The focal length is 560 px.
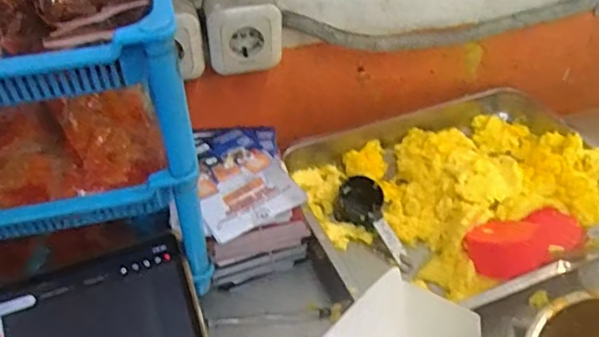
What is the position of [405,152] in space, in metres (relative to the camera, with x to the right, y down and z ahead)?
(0.136, -0.021, 0.725)

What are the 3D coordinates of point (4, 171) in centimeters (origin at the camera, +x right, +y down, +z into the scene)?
(-26.6, 0.2, 51.0)

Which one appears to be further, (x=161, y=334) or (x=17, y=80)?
(x=161, y=334)

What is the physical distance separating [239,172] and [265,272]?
0.111 metres

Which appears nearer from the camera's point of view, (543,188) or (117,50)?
(117,50)

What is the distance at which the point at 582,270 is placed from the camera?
0.588 m

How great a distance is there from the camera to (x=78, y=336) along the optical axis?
20.16 inches

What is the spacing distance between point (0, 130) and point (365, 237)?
0.396m

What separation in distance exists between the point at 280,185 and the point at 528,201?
0.281 m

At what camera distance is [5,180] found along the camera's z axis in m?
0.510

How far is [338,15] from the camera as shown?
0.682m

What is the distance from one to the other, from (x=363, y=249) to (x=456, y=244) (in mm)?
104

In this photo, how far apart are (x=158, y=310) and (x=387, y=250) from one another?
10.24 inches

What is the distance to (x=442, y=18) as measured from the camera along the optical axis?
0.710 metres

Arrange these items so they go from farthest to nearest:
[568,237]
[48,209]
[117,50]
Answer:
[568,237] → [48,209] → [117,50]

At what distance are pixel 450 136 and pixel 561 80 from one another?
237 millimetres

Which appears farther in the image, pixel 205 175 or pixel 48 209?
pixel 205 175

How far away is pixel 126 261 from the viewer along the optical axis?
53.3 cm

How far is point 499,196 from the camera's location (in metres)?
0.636

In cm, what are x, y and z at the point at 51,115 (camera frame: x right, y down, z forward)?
(-23.4, -5.0, 53.3)

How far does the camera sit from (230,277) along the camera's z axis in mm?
601

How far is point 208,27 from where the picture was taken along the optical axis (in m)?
0.607

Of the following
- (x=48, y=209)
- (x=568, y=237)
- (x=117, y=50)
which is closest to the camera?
(x=117, y=50)
